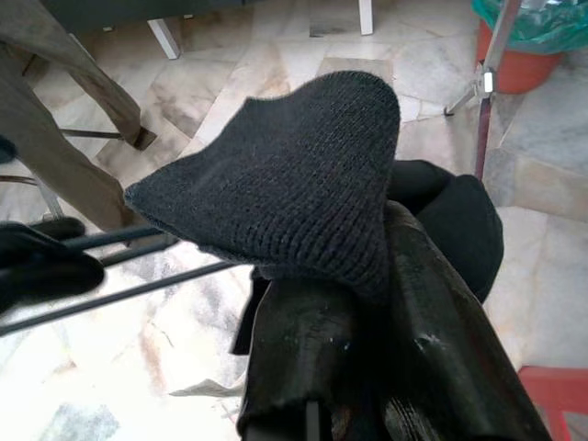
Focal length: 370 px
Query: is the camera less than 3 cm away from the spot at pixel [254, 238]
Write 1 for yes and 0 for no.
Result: 0
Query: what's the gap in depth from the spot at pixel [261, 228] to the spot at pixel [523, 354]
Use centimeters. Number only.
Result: 66.3
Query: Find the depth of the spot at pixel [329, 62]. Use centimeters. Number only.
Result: 112.8
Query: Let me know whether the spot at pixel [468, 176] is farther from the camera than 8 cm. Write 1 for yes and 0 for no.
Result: 1
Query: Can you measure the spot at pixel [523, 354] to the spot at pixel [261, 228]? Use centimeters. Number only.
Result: 84.5
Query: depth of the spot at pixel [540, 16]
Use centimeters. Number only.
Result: 76.8
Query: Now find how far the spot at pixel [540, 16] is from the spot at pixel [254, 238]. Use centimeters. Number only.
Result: 96.9
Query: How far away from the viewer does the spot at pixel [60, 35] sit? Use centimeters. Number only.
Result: 82.0
